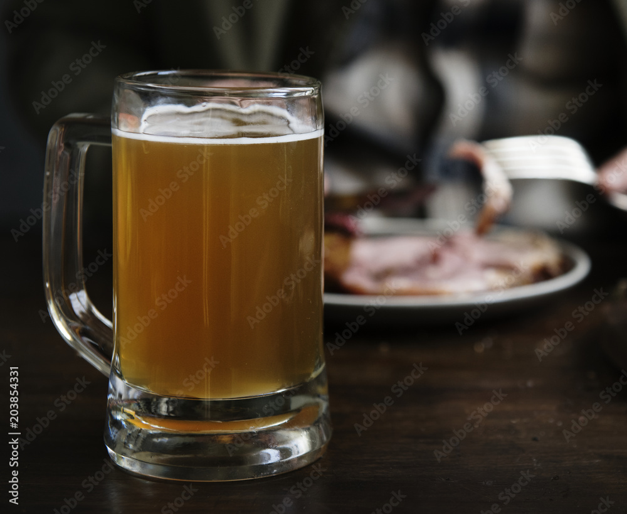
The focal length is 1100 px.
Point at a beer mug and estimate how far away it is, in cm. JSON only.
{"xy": [200, 271], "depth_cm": 42.9}
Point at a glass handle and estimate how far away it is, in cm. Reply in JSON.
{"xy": [71, 238], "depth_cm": 47.9}
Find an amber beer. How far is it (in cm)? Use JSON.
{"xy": [216, 263], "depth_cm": 42.9}
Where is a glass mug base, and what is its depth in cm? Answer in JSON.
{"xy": [217, 432], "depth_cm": 42.9}
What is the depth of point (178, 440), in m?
0.431
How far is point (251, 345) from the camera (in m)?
0.436
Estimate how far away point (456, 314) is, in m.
0.612
